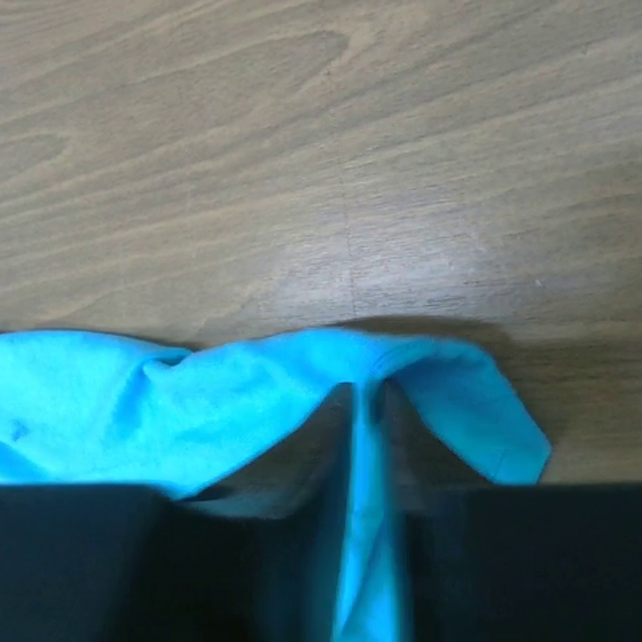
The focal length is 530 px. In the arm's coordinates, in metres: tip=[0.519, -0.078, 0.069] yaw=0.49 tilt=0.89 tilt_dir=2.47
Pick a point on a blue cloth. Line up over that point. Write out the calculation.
Blue cloth: pixel (55, 407)
Where the gripper would land: (375, 390)
Offset right in the picture ≈ -0.186 m
Offset up in the picture ≈ -0.029 m
Picture right, in the arm's axes = (cos(yaw), sin(yaw)) = (cos(0.49), sin(0.49)) = (0.882, 0.471)
Picture up, in the arm's axes = (-sin(yaw), cos(yaw)) = (-0.471, 0.882)
Move = offset right · picture right + offset up · picture up = -0.186 · (0.882, 0.471) + (-0.029) · (-0.471, 0.882) = (-0.150, -0.113) m
Goal = tip + move = (0.519, -0.078) + (-0.150, -0.113) = (0.369, -0.191) m
Distance to move = √((-0.150)² + (-0.113)²) = 0.188 m
Lined up before moving (within 0.02 m)? 0.188 ≥ 0.02, so no
